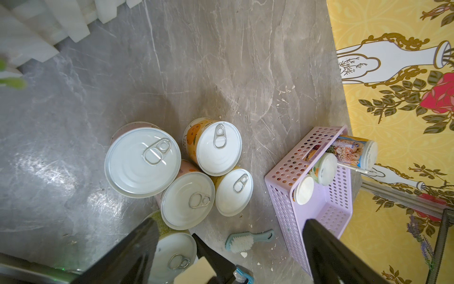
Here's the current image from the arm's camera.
Quick check: fingertips to the small brush at pixel (246, 241), along the approach axis, how far (cm)?
=> 15.9 centimetres
How far must the jaws travel forward to reach the level of the loose cans at pixel (187, 200) (cm)?
=> 9.0 centimetres
What's the vertical misalignment between the gripper heading and the small brush at pixel (246, 241), seen in the wrist cam (cm)?
=> Down: 27.0 centimetres
